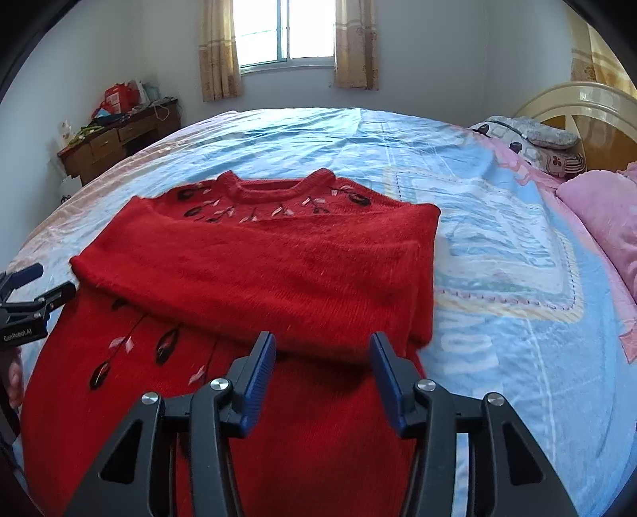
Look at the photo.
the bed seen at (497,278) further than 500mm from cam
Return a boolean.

False

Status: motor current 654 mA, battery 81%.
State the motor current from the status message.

654 mA

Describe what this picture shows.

A robot gripper's dark jaws reach toward a partly folded garment lying on a bed in a bedroom with a window, curtains and a wooden desk.

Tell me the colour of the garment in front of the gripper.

The garment is red.

